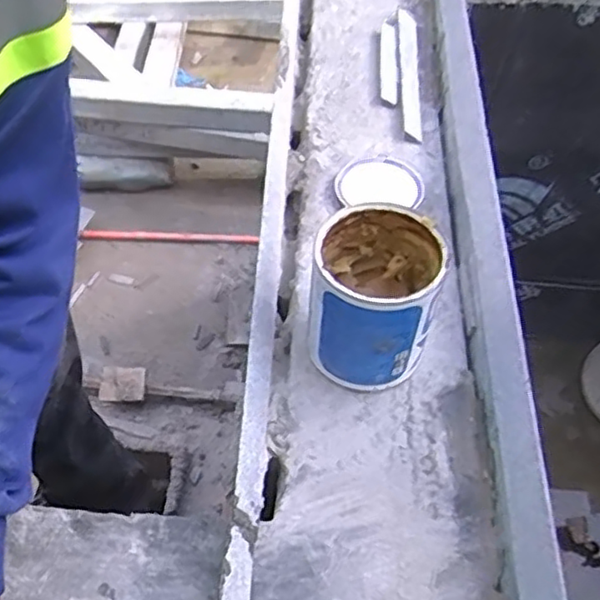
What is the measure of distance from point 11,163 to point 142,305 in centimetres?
170.6

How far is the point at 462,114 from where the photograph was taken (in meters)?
0.765

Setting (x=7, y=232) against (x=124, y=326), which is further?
(x=124, y=326)

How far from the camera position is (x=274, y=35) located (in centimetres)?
267.7

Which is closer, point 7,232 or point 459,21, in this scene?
point 7,232

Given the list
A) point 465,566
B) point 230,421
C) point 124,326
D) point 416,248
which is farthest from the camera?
point 124,326

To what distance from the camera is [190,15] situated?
2385 mm

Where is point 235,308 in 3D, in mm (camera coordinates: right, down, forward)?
(-194, 26, 1975)

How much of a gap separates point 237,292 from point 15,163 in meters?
1.695

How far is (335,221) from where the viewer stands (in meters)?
0.528

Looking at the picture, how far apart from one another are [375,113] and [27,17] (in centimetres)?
56.3

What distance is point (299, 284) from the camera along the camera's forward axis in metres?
0.639

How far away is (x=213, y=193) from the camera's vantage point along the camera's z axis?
7.394 ft

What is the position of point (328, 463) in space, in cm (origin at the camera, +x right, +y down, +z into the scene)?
(2.3, 13.3, 53.4)

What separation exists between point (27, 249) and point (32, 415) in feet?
0.342

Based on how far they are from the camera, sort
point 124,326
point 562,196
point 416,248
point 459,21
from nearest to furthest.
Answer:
point 416,248 → point 459,21 → point 562,196 → point 124,326

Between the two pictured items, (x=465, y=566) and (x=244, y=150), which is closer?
(x=465, y=566)

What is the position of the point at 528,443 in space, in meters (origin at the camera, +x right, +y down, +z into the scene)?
(0.170, 0.108, 0.507)

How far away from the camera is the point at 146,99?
2.113m

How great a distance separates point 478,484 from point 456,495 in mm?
20

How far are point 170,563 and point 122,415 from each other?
956 millimetres

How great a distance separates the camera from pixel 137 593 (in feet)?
1.522

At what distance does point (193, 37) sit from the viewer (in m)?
2.728
